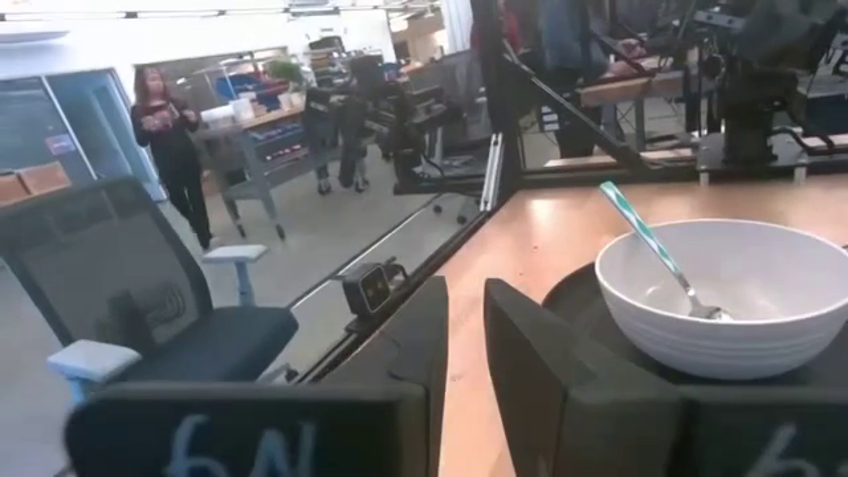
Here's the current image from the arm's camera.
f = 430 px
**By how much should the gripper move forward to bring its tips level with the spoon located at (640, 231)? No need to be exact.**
23 cm.

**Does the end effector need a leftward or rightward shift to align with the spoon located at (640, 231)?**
Right.

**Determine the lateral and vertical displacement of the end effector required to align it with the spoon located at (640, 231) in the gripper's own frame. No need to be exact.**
17 cm right; 6 cm down.

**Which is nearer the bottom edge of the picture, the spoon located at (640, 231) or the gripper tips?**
The gripper tips.

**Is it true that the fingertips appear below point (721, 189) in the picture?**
Yes.

